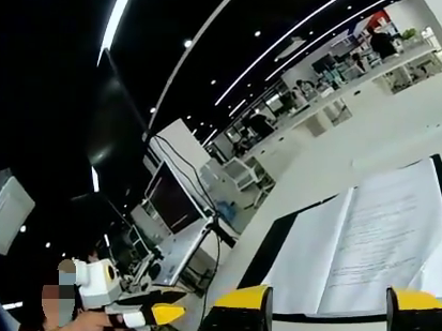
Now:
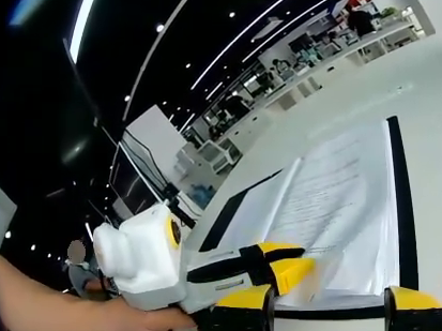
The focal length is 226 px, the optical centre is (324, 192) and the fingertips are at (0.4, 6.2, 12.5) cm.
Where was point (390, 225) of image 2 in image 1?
out of view
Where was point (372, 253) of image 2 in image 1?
out of view
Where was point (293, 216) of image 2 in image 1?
[359, 239]
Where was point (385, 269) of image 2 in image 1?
out of view
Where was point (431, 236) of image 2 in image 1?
out of view
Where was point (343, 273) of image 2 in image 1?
[425, 287]
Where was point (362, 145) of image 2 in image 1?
[413, 180]
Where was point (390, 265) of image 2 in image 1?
out of view
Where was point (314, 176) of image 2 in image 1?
[372, 205]
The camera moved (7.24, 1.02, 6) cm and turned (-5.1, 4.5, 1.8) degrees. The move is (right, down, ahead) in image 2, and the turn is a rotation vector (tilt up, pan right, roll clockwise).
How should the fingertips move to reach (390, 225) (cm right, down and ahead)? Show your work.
Match in image 1: out of view, so can't triangulate
Estimated depth ≈ 19.7 cm
Right of the camera ≈ 5.9 cm
Down from the camera ≈ 3.0 cm
Offset = (right, down, depth) - fingertips = (5.9, 3.0, 19.7) - (0.4, 6.2, 12.5) = (5.5, -3.2, 7.2) cm
Would closing now pinch that exact spot? no
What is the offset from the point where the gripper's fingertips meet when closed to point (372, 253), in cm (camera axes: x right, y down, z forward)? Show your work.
Match in image 1: out of view, so can't triangulate
Estimated depth ≈ 18.1 cm
Right of the camera ≈ 4.0 cm
Down from the camera ≈ 5.1 cm
Offset = (right, down, depth) - fingertips = (4.0, 5.1, 18.1) - (0.4, 6.2, 12.5) = (3.6, -1.1, 5.6) cm
Would closing now pinch that exact spot? no
